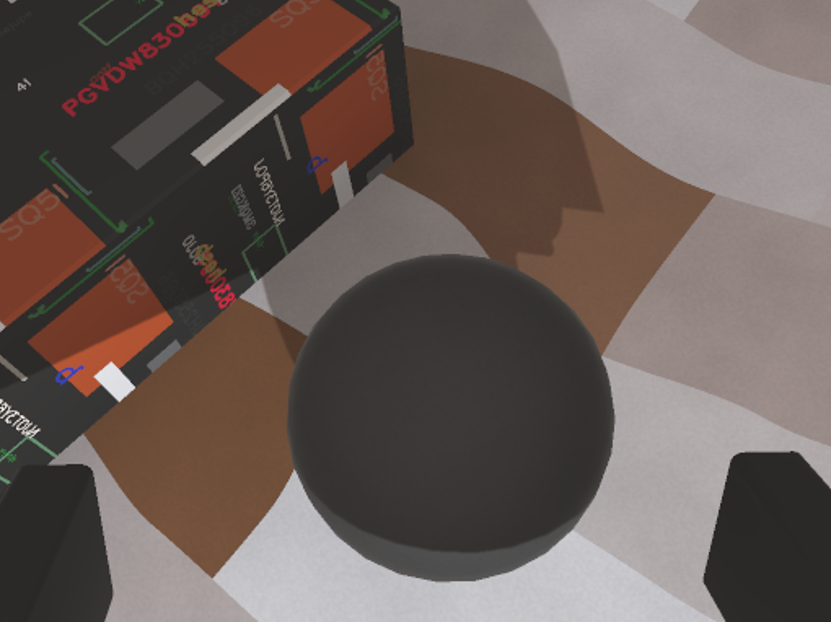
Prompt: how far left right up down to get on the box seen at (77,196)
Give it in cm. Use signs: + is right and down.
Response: [-5.9, -2.6]

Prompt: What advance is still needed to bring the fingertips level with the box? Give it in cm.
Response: 6.7

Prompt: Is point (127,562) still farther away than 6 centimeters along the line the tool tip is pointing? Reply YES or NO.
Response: NO

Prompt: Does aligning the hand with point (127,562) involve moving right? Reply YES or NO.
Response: NO

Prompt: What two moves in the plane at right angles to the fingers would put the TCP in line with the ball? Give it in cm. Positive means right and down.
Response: [0.6, -0.9]

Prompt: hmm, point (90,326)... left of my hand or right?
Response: left

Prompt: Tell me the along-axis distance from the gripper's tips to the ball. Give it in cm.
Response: 1.3

